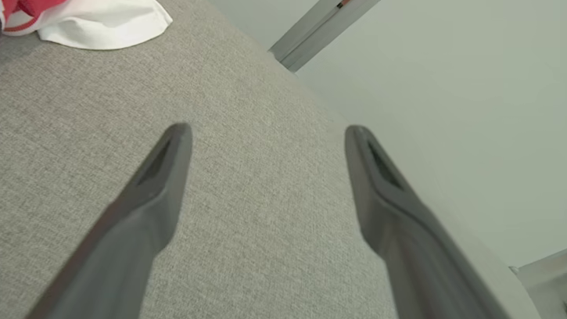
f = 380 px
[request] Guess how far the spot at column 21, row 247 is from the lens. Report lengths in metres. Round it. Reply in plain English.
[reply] The depth is 0.16 m.
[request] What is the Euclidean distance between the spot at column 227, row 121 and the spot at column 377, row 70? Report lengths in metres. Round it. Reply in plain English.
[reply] About 0.57 m apart.
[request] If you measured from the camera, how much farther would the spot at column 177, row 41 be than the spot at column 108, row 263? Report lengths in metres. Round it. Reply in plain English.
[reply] Approximately 0.24 m.
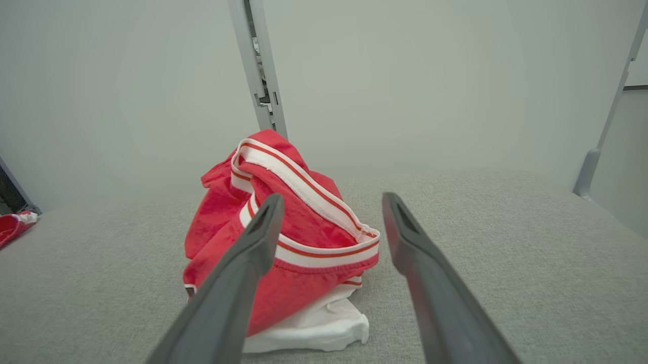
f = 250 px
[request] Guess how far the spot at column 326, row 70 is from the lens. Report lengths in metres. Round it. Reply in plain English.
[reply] The depth is 0.66 m.
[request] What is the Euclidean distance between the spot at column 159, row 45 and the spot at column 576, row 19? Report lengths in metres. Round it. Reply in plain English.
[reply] About 1.07 m apart.
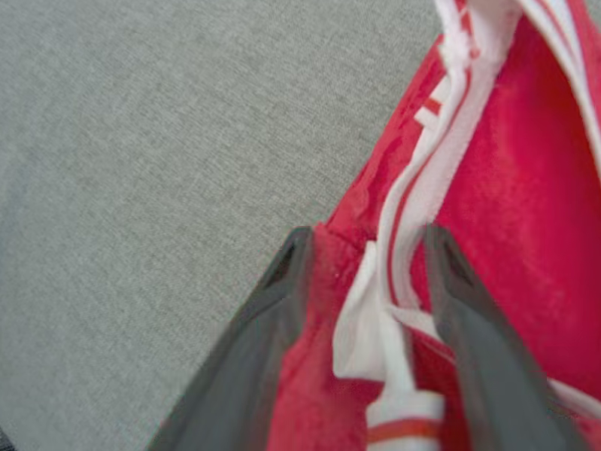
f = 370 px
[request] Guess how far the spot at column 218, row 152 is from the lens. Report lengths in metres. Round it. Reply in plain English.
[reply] The depth is 0.15 m.
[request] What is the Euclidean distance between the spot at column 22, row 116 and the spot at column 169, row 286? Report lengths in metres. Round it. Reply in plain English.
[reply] About 0.12 m apart.
